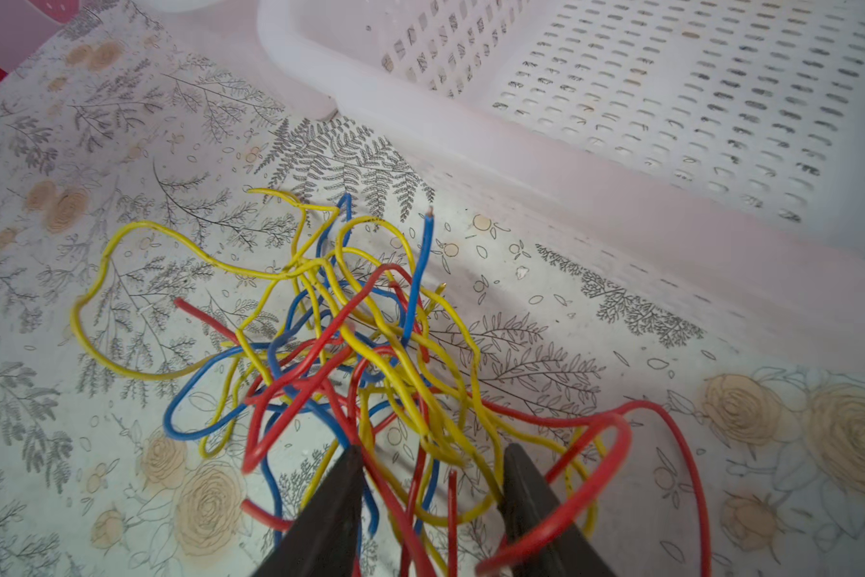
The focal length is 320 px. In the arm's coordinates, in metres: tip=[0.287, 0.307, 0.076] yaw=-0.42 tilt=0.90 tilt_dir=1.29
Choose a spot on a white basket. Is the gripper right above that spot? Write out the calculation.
White basket: at (476, 135)
Going straight down, the gripper lands at: (429, 464)
Gap right in the picture ≈ 0.020 m
Gap up in the picture ≈ 0.069 m
Picture right, in the arm's axes = (cos(yaw), sin(yaw)) = (cos(-0.42), sin(-0.42)) = (0.913, -0.408)
Picture up, in the arm's axes = (-sin(yaw), cos(yaw)) = (0.408, 0.913)
Move = gap right × picture right + gap up × picture up = 0.020 × (0.913, -0.408) + 0.069 × (0.408, 0.913) = (0.046, 0.055) m
Target = tip + move = (0.287, 0.307) + (0.046, 0.055) = (0.333, 0.362) m
Length of the move = √(0.046² + 0.055²) = 0.072 m
Lined up (within 0.02 m)? 0.072 ≥ 0.02, so no
